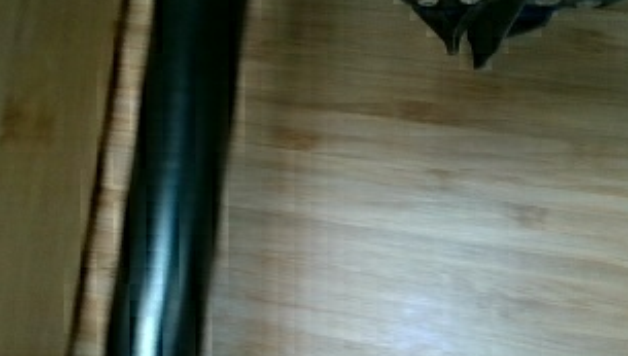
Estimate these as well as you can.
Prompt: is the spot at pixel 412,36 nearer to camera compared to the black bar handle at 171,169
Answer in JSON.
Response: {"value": false}

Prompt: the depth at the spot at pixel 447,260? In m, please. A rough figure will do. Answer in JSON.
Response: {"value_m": 0.20}

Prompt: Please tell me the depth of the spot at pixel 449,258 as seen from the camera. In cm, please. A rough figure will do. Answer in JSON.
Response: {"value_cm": 20}

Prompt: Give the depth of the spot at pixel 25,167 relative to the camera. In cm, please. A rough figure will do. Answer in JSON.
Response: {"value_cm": 18}

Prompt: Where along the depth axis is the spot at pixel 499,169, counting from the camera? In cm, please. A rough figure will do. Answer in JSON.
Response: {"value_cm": 20}

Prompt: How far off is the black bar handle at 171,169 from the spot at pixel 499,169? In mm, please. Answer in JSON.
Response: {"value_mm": 109}

